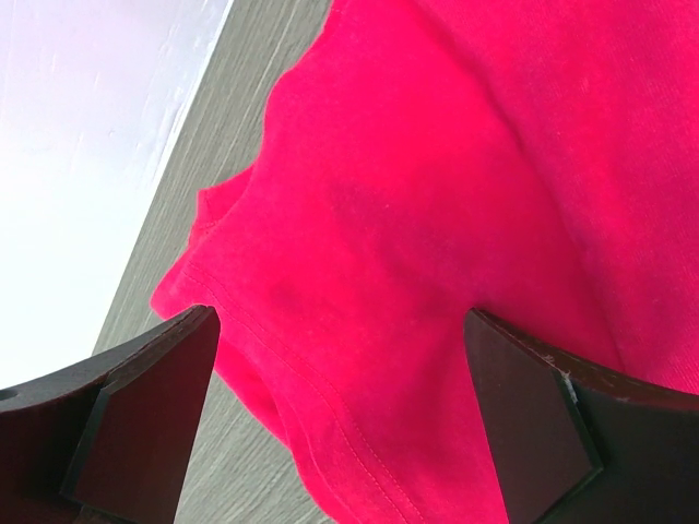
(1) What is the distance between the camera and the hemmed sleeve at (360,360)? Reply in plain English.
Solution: 171 mm.
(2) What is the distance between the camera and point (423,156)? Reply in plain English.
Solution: 148 mm.
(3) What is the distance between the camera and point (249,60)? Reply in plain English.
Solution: 212 mm.
